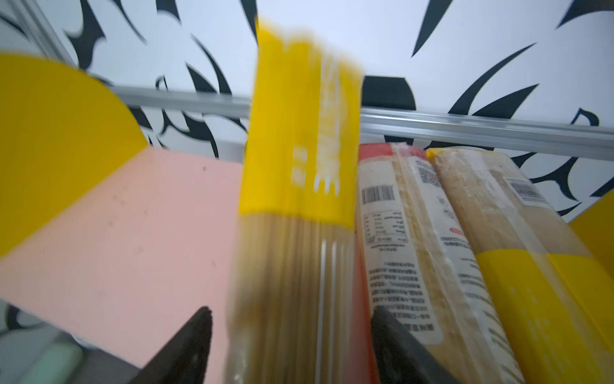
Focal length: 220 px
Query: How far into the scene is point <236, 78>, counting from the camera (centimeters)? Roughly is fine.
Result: ~40 centimeters.
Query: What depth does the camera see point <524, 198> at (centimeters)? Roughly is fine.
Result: ~19 centimeters.
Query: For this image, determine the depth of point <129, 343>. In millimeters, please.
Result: ~148 millimeters.
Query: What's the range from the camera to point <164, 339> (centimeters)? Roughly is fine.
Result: ~15 centimeters.
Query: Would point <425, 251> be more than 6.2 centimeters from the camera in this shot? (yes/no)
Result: Yes.
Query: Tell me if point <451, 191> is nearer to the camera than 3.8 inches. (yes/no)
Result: No.
